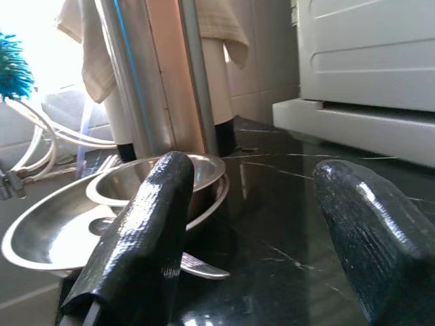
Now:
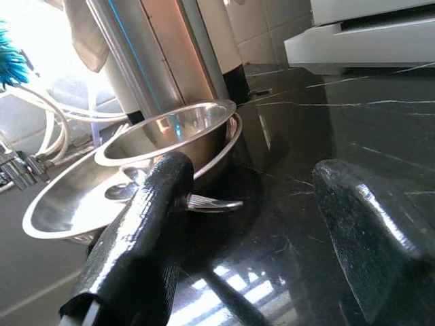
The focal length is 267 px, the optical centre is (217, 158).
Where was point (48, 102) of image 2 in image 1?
[42, 118]
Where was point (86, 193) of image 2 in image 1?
[67, 220]
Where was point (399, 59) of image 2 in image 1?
[367, 145]
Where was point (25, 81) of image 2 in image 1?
[26, 97]
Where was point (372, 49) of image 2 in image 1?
[347, 131]
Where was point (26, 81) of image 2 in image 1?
[27, 97]
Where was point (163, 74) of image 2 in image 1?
[163, 120]
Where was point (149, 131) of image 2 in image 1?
[140, 171]
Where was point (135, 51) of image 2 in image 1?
[142, 96]
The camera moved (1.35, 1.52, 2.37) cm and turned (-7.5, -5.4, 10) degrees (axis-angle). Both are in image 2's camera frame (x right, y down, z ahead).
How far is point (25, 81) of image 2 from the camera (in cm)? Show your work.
Same point in image 1: (26, 97)
Lens distortion: small
Without the rotation = (26, 97) rotated by (7.5, 5.4, -10) degrees = (47, 96)
Parallax in x = 47 - 25 = 22 px
Pixels from centre = 47 - 217 = -170 px
Depth = (focal length * move right - pixels from centre * move ahead) / parallax = (267 * 1.35 - (-170) * 2.37) / 22 = (360.45 - (-402.9)) / 22 = 763.35 / 22 = 34.7 cm
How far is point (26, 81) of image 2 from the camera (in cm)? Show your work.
Same point in image 1: (27, 97)
Lens distortion: small
Without the rotation = (27, 97) rotated by (7.5, 5.4, -10) degrees = (47, 95)
Parallax in x = 47 - 26 = 21 px
Pixels from centre = 47 - 217 = -170 px
Depth = (focal length * move right - pixels from centre * move ahead) / parallax = (267 * 1.35 - (-170) * 2.37) / 21 = (360.45 - (-402.9)) / 21 = 763.35 / 21 = 36.4 cm
